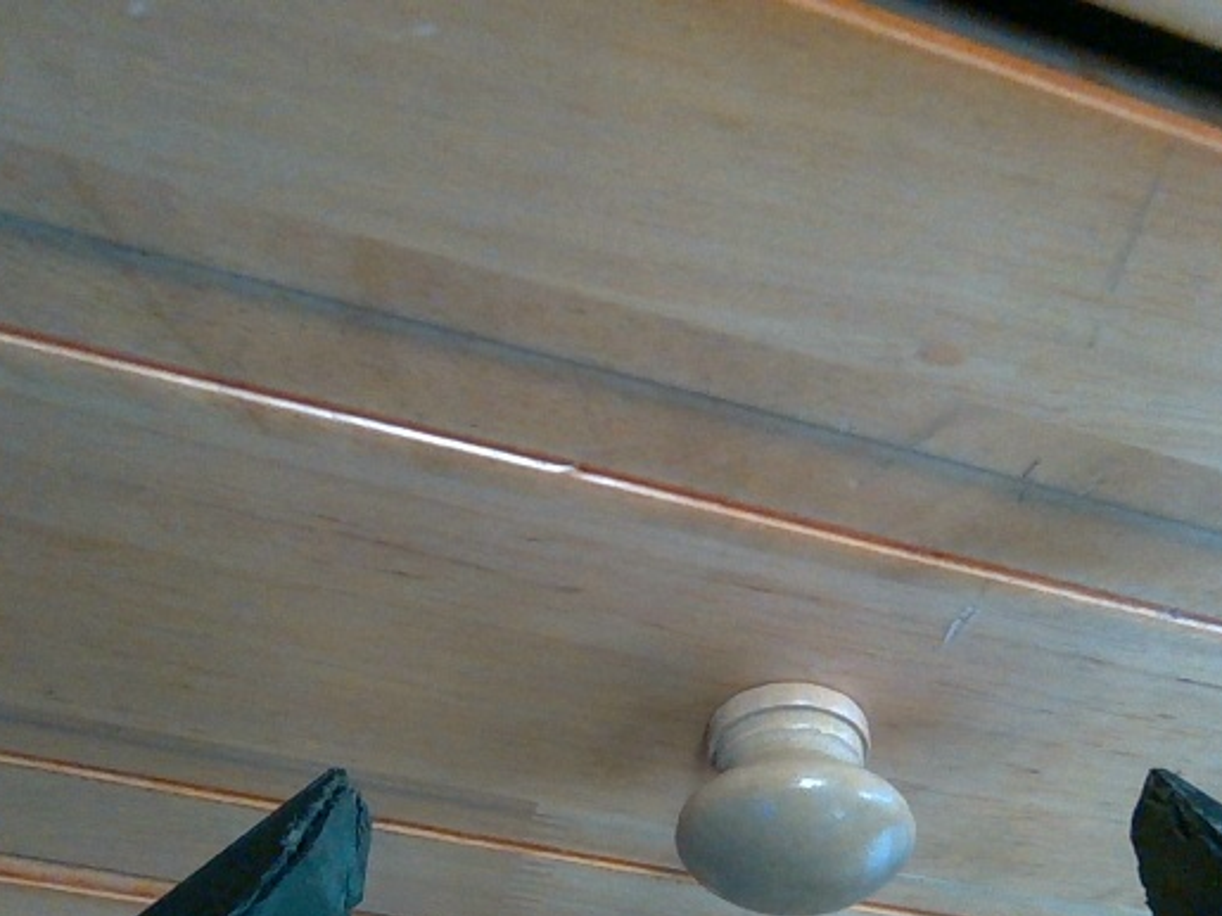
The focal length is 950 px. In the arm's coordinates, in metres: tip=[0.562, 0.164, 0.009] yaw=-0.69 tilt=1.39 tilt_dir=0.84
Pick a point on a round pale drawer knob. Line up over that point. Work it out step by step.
Round pale drawer knob: at (796, 831)
Where the gripper would land: (726, 792)
Offset right in the picture ≈ 0.007 m
Offset up in the picture ≈ -0.005 m
Picture right, in the arm's axes = (cos(yaw), sin(yaw)) = (cos(-0.69), sin(-0.69)) = (0.771, -0.637)
Picture up, in the arm's axes = (-sin(yaw), cos(yaw)) = (0.637, 0.771)
Move = offset right × picture right + offset up × picture up = 0.007 × (0.771, -0.637) + (-0.005) × (0.637, 0.771) = (0.002, -0.008) m
Goal = tip + move = (0.562, 0.164) + (0.002, -0.008) = (0.564, 0.156) m
Length of the move = √(0.002² + (-0.008)²) = 0.008 m
Lined up before the move (within 0.02 m)? 0.008 < 0.02, so yes
